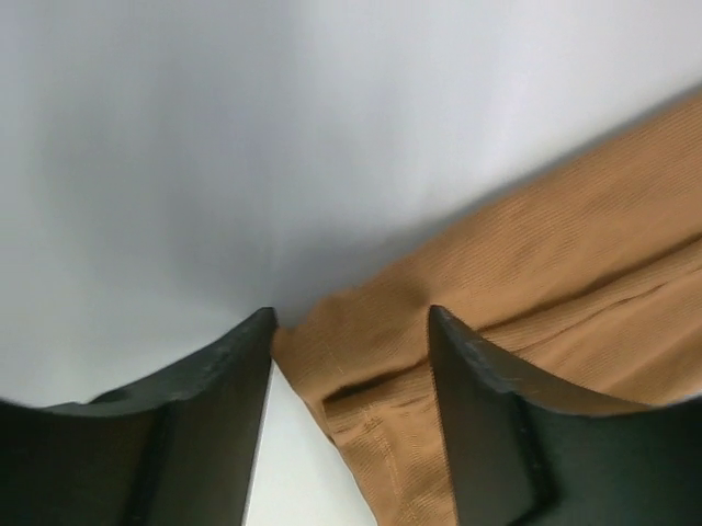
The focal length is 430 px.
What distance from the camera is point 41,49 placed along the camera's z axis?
4.21 inches

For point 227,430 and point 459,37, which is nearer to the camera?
point 227,430

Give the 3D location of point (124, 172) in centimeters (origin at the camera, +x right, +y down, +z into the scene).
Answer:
(-6.6, -2.7, 12.1)

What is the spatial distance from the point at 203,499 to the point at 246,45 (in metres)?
0.115

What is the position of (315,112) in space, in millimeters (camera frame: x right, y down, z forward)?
(-12, -48, 133)

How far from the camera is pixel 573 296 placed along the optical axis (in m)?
0.185

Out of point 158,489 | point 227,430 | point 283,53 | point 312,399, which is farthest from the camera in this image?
point 312,399

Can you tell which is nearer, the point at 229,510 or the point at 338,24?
the point at 229,510

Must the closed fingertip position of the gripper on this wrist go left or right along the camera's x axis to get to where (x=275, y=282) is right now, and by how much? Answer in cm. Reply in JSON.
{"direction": "left", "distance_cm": 2.5}

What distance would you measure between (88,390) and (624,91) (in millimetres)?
219

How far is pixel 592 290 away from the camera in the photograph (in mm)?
188

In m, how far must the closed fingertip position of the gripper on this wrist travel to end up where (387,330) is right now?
0.018

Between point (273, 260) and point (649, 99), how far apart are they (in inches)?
6.17

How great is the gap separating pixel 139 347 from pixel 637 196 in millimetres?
197

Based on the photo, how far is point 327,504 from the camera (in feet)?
0.601

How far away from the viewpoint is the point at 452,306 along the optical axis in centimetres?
16.6

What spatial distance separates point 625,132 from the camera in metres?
0.165

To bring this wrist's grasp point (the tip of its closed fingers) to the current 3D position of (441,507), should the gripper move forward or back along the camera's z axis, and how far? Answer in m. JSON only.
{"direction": "forward", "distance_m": 0.043}

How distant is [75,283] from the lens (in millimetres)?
127

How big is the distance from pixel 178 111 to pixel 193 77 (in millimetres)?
10

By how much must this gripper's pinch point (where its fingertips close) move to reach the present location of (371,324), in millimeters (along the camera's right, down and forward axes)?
(8, 4, 8)

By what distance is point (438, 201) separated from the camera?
0.155 m

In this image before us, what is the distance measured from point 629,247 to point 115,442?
0.200 meters

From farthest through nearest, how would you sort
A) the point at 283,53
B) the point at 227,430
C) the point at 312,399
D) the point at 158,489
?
the point at 312,399
the point at 283,53
the point at 227,430
the point at 158,489

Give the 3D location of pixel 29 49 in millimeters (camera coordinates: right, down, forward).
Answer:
(-82, -54, 106)

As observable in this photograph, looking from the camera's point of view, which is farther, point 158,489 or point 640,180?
point 640,180

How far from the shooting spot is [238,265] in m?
0.141
